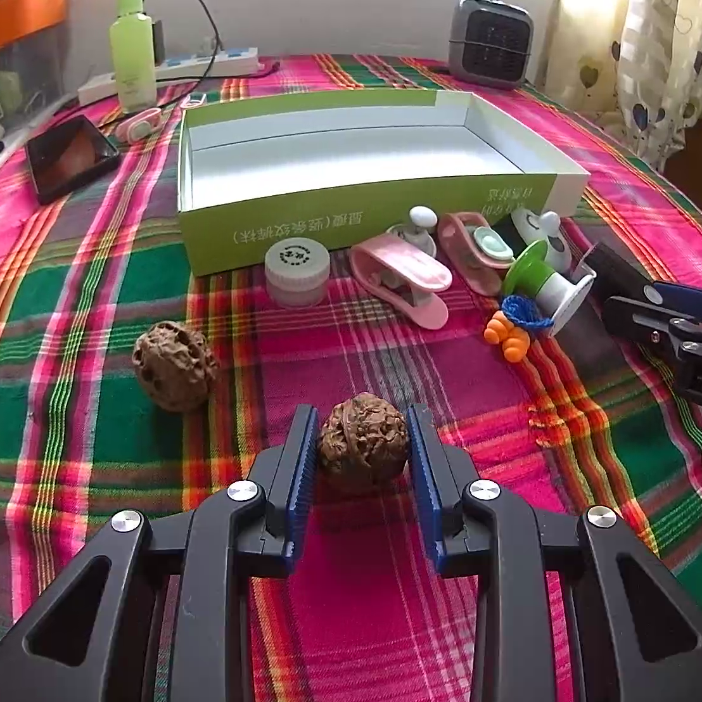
An arm moving in from the image's left side grabs the first object it reaches horizontally. Which is it, the brown walnut or the green bottle at <134, 45>?
1: the brown walnut
2: the green bottle
Answer: 2
If you average the pixel positions of the orange-and-blue toy and the green bottle at <134, 45>, is the result to the right or left of the orange-and-blue toy?
1: right
2: left
Answer: 2
Would moving the white jar a bit to the right, as the camera sees it, bring it sideways closer to the dark phone?
1: yes
2: no
Answer: 2
Between the orange-and-blue toy and the image centre, which has the larger pixel x-coordinate, the centre or the object?
1: the centre
2: the object
Answer: 2
Starting from the centre of the picture, which direction leads toward the dark phone, left or right?
1: right
2: left
Answer: 2
Which direction would be a mistaken instruction for sliding from the brown walnut over to the power strip in this image, right or left?
1: right
2: left
Answer: 1
